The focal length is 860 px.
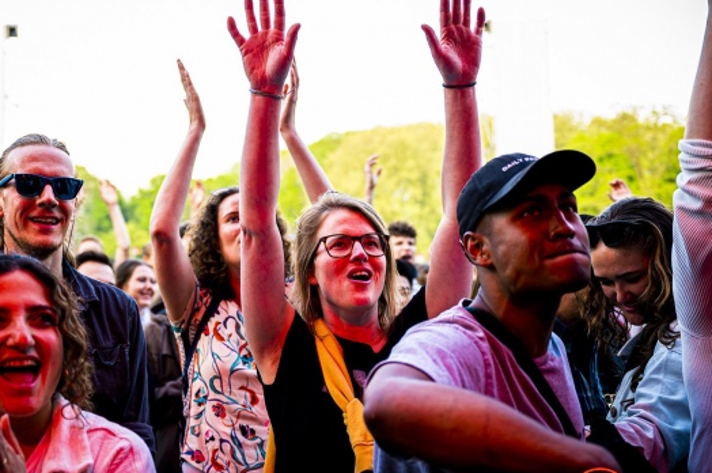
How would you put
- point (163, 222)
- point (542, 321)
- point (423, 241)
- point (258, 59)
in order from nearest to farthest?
point (542, 321) < point (258, 59) < point (163, 222) < point (423, 241)

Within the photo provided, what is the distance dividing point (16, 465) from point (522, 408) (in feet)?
4.19

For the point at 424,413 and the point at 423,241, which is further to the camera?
the point at 423,241

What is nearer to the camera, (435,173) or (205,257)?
(205,257)

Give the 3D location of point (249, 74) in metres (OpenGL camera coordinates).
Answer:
(-0.39, 0.59, -3.08)

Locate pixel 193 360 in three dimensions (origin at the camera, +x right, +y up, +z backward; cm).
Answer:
(-75, -58, -395)

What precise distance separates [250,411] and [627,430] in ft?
5.33

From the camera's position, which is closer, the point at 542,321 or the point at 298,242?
the point at 542,321

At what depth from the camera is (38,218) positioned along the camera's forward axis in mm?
3367

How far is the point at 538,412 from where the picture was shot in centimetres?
219

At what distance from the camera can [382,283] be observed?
342cm

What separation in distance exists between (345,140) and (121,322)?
1793 inches

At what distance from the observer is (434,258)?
318 cm

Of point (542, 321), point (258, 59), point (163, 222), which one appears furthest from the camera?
point (163, 222)

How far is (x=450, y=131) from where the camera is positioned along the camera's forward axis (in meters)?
3.24

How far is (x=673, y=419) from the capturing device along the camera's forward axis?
2918 millimetres

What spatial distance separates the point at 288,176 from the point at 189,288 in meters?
43.1

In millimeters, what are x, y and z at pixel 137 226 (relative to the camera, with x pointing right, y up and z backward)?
(-14198, 652, -54988)

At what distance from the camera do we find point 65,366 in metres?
2.69

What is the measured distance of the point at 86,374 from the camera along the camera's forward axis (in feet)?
9.03

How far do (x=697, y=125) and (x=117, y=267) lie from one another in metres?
5.79

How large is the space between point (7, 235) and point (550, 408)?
91.2 inches

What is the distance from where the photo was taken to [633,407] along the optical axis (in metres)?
3.03
